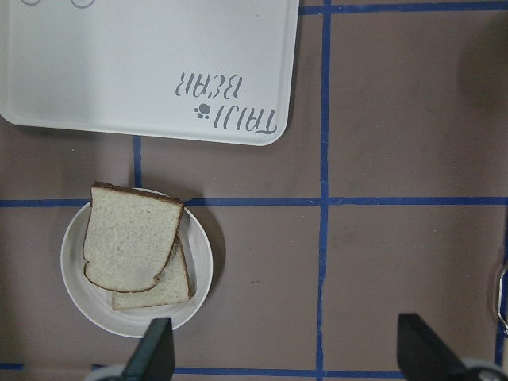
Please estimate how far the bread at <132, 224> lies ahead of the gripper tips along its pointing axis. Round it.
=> Approximately 28 cm.
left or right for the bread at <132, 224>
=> Going by the photo, left.
